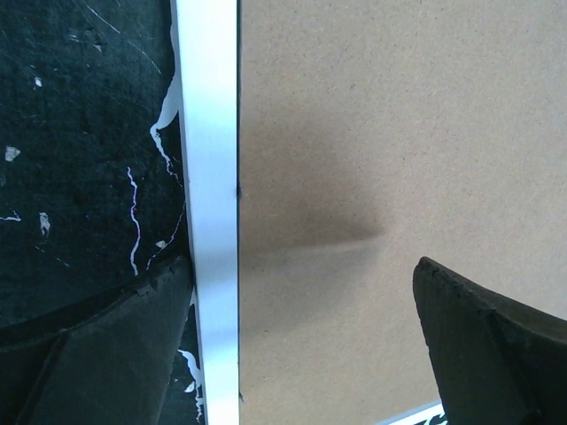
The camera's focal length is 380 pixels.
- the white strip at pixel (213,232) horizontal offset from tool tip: Left: 1.2 in.
